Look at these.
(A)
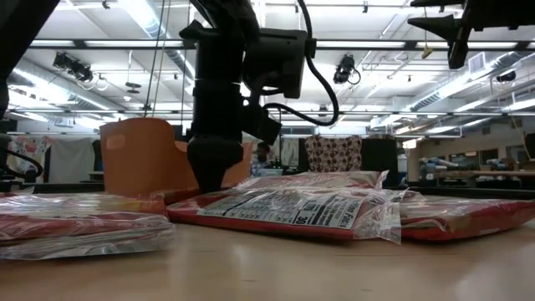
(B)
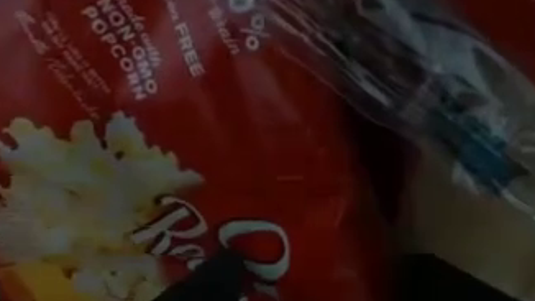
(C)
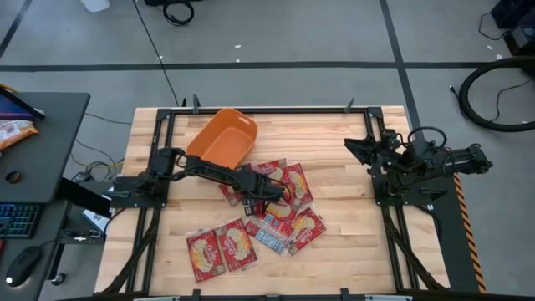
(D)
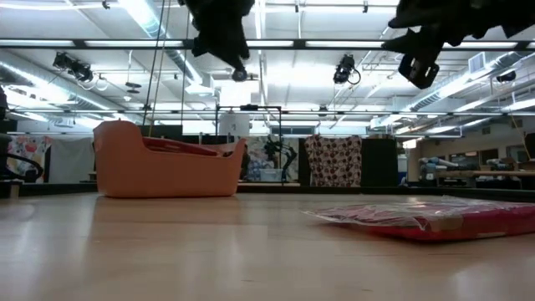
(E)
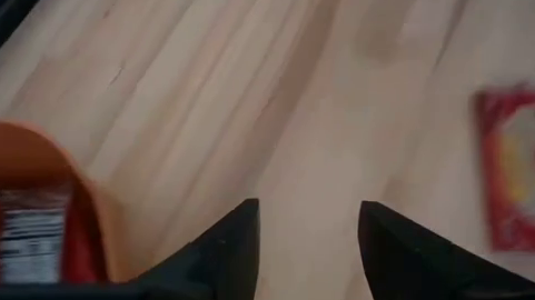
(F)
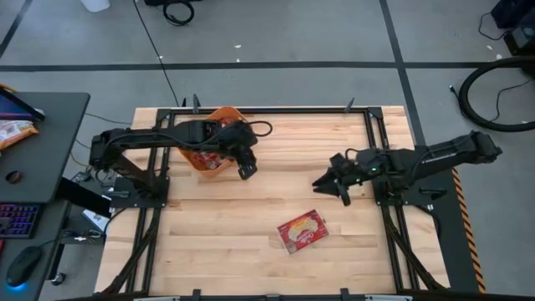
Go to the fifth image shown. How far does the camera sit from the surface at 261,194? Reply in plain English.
The depth of the surface at 261,194 is 325 millimeters.
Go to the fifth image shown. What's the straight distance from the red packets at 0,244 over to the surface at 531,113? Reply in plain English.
The real-world distance between the red packets at 0,244 and the surface at 531,113 is approximately 473 millimeters.
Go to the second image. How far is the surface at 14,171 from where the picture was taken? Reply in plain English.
From the lens, the surface at 14,171 is about 111 millimeters away.
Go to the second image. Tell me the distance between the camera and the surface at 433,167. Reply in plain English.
The surface at 433,167 is at a depth of 93 millimeters.
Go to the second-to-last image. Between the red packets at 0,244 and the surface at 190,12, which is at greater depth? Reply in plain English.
In terms of distance to the camera, between the red packets at 0,244 and the surface at 190,12 the larger belongs to the surface at 190,12.
